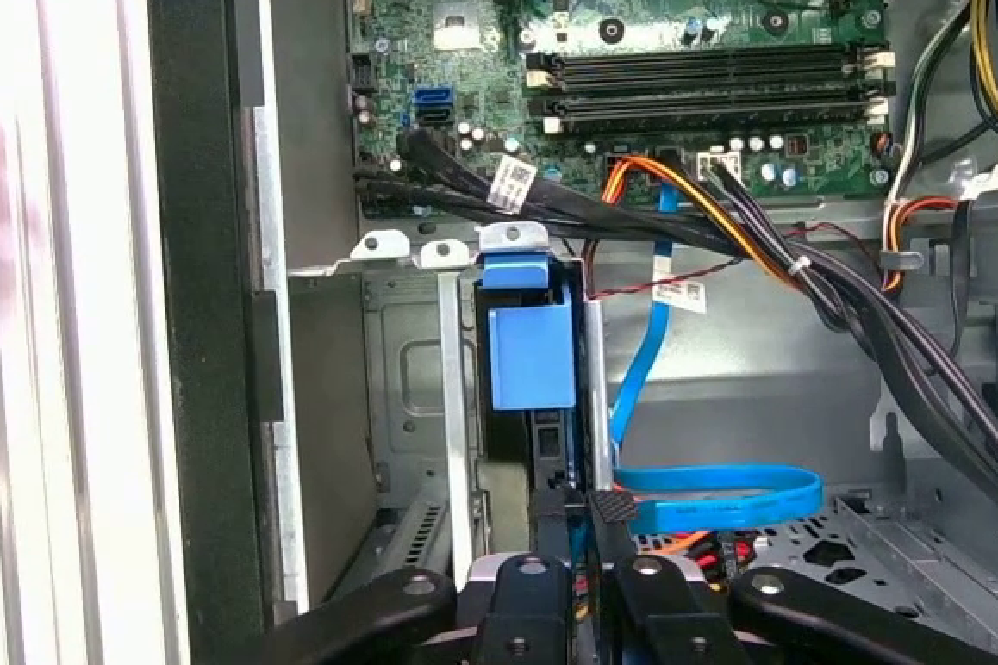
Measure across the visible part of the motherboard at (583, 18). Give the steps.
Physical span ≈ 24.5 cm
Endpoints: (350, 18), (883, 18)
Span in pixels = 883 - 350 = 533 px
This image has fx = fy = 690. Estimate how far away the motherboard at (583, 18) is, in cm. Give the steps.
Depth = focal length · physical span / span in pixels = 690 · 24.5 / 533 = 31.7 cm
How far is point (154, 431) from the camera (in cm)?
34.0
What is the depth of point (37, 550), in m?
0.343
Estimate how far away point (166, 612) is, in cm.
34.4
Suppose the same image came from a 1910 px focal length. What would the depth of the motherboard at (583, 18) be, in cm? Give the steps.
Depth = focal length · physical span / span in pixels = 1910 · 24.5 / 533 = 87.8 cm
